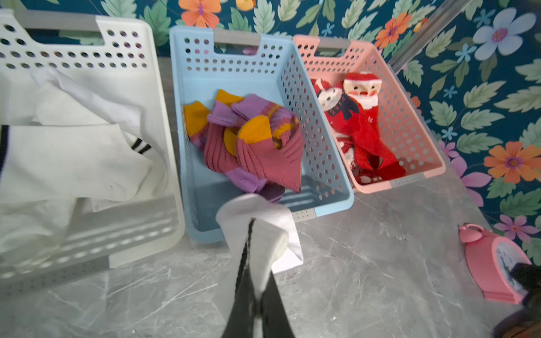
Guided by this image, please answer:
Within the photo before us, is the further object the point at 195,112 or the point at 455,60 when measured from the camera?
the point at 455,60

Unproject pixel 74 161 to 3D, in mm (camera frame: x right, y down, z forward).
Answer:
(-215, -9, 217)

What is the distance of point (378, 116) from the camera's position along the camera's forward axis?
0.42 meters

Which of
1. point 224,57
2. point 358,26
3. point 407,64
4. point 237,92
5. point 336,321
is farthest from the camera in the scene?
point 407,64

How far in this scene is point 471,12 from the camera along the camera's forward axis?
0.46 metres

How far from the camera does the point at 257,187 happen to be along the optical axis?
0.28 metres

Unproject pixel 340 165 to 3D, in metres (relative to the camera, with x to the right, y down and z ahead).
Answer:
(0.111, -0.006, 0.266)

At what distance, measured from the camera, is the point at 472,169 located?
50.4 centimetres

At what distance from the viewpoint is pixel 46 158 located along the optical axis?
0.679 feet

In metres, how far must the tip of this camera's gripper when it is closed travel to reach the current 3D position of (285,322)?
0.03

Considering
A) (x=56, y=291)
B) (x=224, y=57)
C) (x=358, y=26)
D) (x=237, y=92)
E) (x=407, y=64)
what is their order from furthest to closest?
1. (x=407, y=64)
2. (x=358, y=26)
3. (x=237, y=92)
4. (x=224, y=57)
5. (x=56, y=291)

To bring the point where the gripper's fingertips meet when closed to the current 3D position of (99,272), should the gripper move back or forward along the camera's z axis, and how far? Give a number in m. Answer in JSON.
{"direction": "forward", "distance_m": 0.066}

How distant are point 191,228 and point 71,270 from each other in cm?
9.5

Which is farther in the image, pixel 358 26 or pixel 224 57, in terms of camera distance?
pixel 358 26

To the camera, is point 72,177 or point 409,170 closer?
point 72,177

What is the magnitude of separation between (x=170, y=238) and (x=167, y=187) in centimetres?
10.8

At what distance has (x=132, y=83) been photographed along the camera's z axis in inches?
12.21

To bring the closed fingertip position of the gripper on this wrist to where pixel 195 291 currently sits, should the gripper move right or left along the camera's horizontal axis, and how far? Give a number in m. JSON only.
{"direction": "left", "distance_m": 0.082}

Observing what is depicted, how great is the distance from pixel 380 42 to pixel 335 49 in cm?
22.7

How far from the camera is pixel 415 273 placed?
1.090 feet

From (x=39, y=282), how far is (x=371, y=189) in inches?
14.00

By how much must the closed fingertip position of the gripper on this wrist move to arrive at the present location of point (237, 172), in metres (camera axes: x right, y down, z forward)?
(-0.034, -0.047, 0.164)

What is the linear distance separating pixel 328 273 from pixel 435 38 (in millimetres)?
661

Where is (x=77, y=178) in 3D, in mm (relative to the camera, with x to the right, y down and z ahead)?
(-213, 9, 218)

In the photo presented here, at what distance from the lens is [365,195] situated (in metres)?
0.37

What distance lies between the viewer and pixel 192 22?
34.8 cm

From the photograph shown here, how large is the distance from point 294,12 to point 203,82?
9.22 inches
